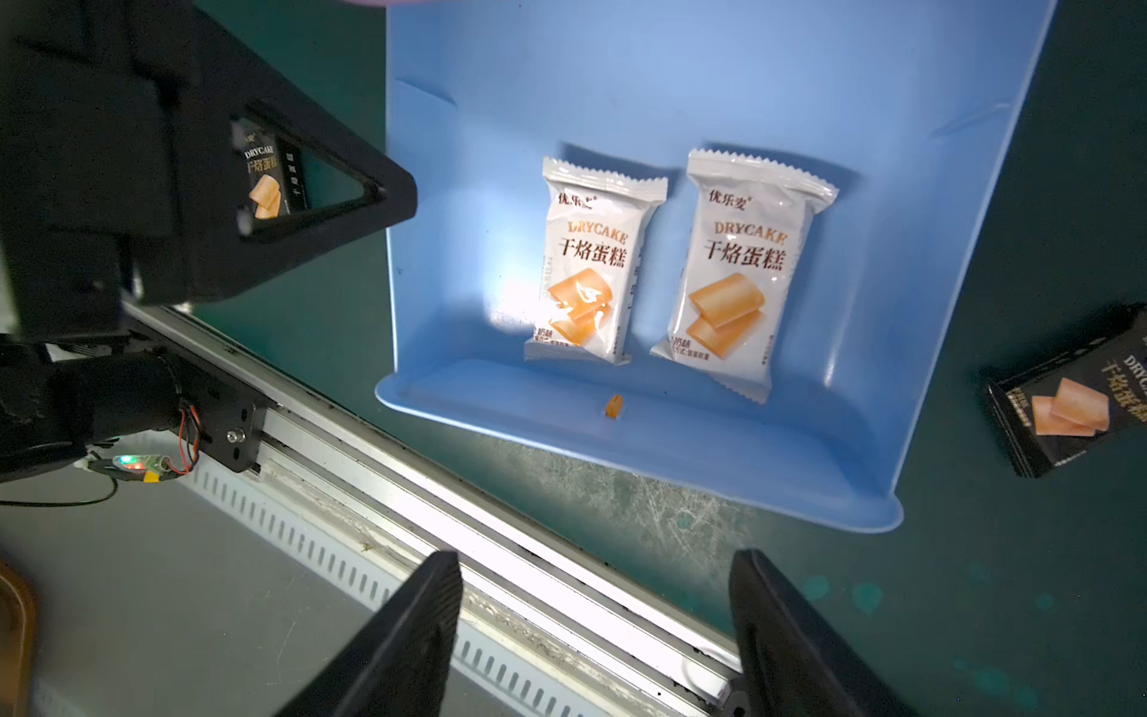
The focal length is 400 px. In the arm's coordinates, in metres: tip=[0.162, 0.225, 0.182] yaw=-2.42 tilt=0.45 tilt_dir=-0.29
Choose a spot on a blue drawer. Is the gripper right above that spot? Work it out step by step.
Blue drawer: at (497, 94)
Spot straight below the gripper: (650, 415)
Error right in the image ≈ -0.076 m
Error up in the image ≈ 0.165 m
Image right, in the arm's axes = (cos(yaw), sin(yaw)) = (cos(-2.42), sin(-2.42)) = (-0.751, -0.661)
Image up, in the arm's axes = (-sin(yaw), cos(yaw)) = (0.661, -0.751)
Move = error right * image right + error up * image up = -0.076 * (-0.751, -0.661) + 0.165 * (0.661, -0.751) = (0.166, -0.074) m
Goal = tip + move = (0.162, 0.225) + (0.166, -0.074) = (0.328, 0.151) m
Length of the move = sqrt(0.166^2 + (-0.074)^2) = 0.182 m
Lined up (within 0.02 m)? 0.182 >= 0.02, so no
